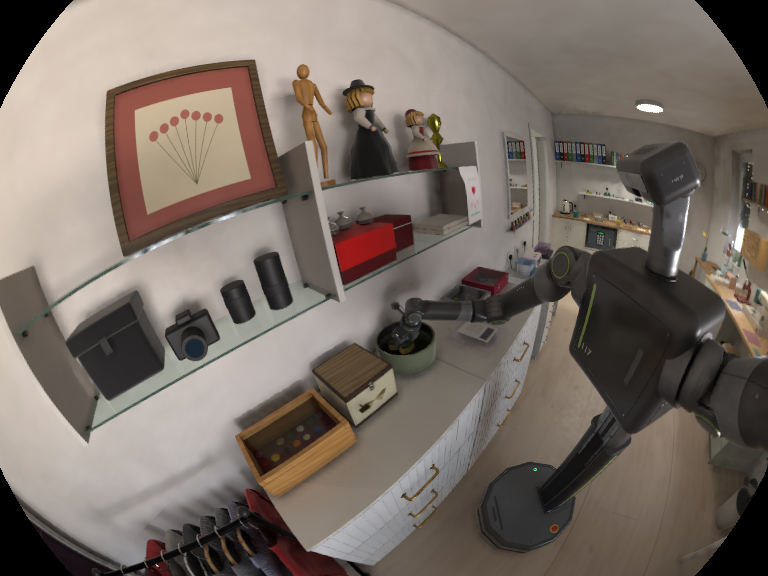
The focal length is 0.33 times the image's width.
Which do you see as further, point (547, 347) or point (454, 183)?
point (547, 347)

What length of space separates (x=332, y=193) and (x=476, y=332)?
779 millimetres

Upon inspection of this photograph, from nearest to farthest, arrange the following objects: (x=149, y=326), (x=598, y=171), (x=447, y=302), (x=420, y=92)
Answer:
(x=149, y=326), (x=447, y=302), (x=420, y=92), (x=598, y=171)

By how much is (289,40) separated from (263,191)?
547mm

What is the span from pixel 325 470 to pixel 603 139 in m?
4.86

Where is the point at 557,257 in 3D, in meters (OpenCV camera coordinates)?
(0.416, -0.073, 0.512)

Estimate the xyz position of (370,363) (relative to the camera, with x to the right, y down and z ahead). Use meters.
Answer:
(-0.043, 0.241, 0.790)

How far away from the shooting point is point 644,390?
0.23 meters

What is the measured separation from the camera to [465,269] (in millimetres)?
1483

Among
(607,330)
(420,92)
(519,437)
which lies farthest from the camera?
(519,437)

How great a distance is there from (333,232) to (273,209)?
190 mm

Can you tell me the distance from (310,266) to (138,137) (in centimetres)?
57.6

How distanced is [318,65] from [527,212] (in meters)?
2.17

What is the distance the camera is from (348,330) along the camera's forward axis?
3.104 feet

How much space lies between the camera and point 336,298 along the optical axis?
63.3 cm

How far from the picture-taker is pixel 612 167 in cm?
250.0

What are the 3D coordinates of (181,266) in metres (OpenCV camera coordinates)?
(-0.510, -0.054, 0.501)

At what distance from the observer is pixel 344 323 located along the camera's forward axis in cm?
92.5

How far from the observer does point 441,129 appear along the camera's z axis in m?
1.06

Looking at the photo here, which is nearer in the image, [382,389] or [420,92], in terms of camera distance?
[382,389]

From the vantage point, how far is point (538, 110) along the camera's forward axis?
226.9 centimetres

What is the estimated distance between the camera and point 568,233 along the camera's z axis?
10.385 ft

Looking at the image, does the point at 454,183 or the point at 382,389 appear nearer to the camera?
the point at 382,389
